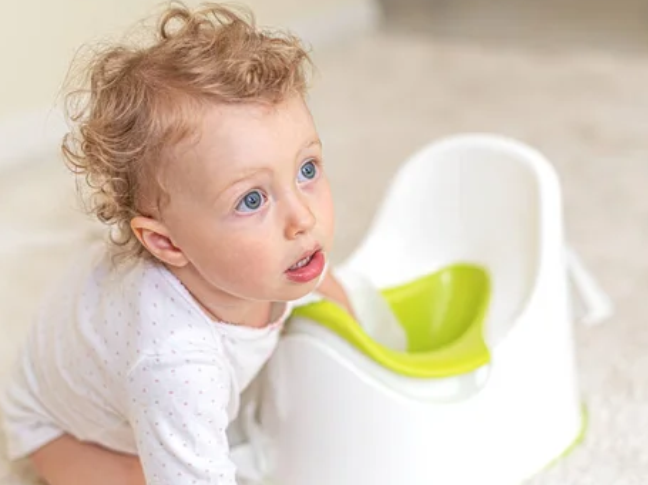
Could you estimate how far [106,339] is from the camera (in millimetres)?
831

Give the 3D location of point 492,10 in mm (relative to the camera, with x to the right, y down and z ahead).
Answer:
(423, -584, 2683)

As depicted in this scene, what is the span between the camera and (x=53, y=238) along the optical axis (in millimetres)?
1520

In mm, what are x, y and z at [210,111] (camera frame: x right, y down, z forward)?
(-78, -90, 729)

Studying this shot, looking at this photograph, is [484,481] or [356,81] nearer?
[484,481]

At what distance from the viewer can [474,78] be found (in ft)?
7.00

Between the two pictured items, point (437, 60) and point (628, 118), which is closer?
point (628, 118)

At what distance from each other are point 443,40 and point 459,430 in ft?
5.41

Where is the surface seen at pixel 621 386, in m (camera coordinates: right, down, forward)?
(0.31, 0.15, 1.10)

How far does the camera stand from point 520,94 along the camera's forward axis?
2020 mm

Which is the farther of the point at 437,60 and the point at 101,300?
the point at 437,60

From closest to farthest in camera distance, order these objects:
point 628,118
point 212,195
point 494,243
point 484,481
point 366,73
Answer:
point 212,195 < point 484,481 < point 494,243 < point 628,118 < point 366,73

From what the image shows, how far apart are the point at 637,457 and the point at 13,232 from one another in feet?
3.13

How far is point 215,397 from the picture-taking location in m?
0.78

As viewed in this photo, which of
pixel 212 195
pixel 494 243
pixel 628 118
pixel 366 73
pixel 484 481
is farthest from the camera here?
pixel 366 73

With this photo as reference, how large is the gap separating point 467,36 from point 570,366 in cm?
157

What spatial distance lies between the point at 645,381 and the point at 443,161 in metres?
0.31

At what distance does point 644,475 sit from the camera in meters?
0.96

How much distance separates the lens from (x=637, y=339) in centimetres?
118

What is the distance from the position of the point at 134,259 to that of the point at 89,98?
13cm

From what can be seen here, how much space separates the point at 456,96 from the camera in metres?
2.04

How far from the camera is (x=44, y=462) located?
3.08 ft

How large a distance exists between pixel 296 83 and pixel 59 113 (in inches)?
48.1
